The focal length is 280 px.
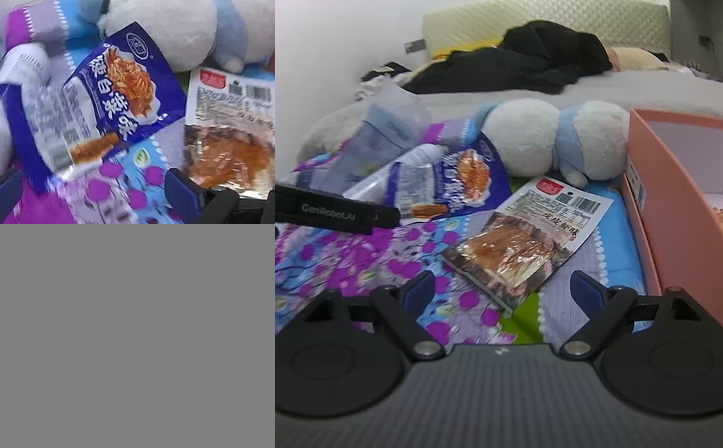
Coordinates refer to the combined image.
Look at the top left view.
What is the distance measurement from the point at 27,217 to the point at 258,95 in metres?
0.274

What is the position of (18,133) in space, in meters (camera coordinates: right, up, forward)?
(-0.101, -0.019, 0.225)

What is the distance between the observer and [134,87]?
11.18 inches

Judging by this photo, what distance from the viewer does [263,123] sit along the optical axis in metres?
0.283

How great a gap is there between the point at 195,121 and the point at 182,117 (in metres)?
0.016

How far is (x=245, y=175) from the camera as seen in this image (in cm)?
23.2

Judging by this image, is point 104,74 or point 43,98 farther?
point 104,74

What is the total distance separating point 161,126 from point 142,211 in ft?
0.300

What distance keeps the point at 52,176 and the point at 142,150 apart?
3.36 inches

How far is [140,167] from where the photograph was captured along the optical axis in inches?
9.75

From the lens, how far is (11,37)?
0.301 metres

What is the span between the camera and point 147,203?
0.226 m

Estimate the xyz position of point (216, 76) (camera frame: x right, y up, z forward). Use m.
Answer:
(0.095, 0.041, 0.328)

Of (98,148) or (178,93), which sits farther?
(178,93)

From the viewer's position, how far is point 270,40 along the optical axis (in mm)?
308

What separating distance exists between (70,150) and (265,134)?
0.195 meters

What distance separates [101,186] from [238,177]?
0.389ft

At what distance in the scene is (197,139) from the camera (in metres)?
0.262

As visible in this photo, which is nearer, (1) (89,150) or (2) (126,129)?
(1) (89,150)

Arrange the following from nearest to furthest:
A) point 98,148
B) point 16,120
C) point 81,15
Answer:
point 16,120 → point 98,148 → point 81,15

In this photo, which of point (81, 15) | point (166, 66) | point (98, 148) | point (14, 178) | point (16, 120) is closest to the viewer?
point (14, 178)

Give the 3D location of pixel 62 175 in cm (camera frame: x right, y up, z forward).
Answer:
(-6.3, -5.5, 23.2)

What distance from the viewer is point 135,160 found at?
0.252 meters
